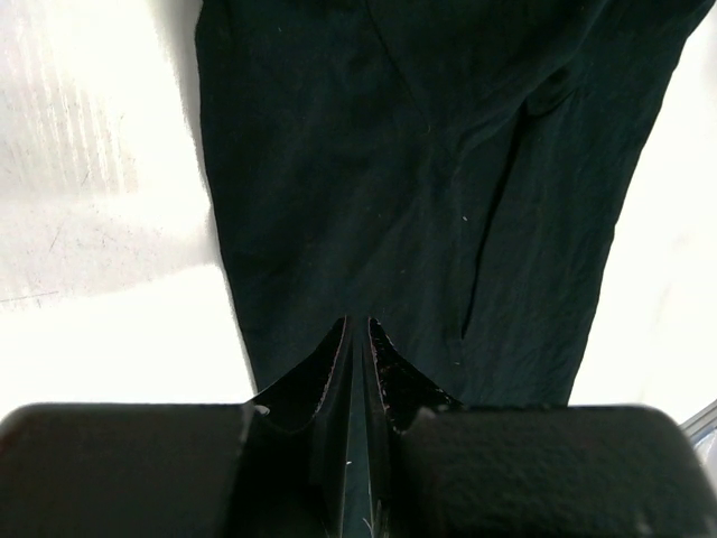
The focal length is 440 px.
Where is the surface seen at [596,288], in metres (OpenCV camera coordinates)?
(0.163, -0.003, 0.298)

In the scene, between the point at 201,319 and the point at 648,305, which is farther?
the point at 648,305

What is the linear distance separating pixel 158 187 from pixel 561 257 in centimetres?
22.8

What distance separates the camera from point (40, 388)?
0.487ft

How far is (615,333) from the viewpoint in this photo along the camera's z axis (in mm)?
361

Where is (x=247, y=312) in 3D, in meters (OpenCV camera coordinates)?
(-0.044, 0.008, 0.171)

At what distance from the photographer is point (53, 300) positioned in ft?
0.458

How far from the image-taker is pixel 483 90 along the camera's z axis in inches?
7.10

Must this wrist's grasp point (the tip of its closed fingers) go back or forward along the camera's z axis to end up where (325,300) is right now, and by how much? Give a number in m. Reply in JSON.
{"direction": "forward", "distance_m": 0.034}

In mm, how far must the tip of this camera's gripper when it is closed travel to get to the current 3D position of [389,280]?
55

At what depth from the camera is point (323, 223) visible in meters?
0.169

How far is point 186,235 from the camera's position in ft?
0.501

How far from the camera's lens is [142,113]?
131 millimetres

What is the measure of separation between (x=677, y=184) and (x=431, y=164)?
255 mm

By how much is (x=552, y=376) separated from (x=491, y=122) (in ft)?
0.673

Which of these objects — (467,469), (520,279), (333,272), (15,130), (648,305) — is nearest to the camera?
(467,469)

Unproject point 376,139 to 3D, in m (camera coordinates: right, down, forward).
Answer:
(0.007, -0.059, 0.167)

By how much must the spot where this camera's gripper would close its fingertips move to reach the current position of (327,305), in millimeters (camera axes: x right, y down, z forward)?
(-12, -11, 36)

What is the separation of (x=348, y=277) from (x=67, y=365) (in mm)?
108

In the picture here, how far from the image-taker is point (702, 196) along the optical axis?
355 mm

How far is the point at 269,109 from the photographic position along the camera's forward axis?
14.3 cm

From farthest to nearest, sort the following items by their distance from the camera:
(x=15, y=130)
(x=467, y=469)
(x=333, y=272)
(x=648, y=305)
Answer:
(x=648, y=305)
(x=333, y=272)
(x=15, y=130)
(x=467, y=469)

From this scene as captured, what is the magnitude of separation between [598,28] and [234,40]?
178 millimetres

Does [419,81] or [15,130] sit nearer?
[15,130]

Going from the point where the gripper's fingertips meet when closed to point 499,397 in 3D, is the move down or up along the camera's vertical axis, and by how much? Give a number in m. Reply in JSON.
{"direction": "down", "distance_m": 0.053}

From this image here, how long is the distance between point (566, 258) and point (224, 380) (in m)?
0.212
